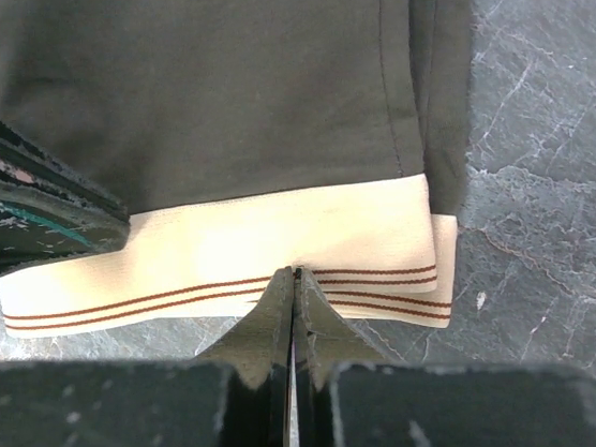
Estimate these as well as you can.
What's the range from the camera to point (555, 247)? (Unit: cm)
Roughly 14.6 centimeters from the viewpoint.
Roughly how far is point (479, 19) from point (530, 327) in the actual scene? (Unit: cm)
That's roughly 9.9 centimeters.
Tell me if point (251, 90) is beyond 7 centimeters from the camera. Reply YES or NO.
YES
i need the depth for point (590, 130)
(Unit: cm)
14.2 centimeters or so.
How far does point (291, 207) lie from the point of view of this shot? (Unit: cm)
Somewhere near 15.3 centimeters.
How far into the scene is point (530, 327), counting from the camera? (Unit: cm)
14.9 centimeters, roughly.
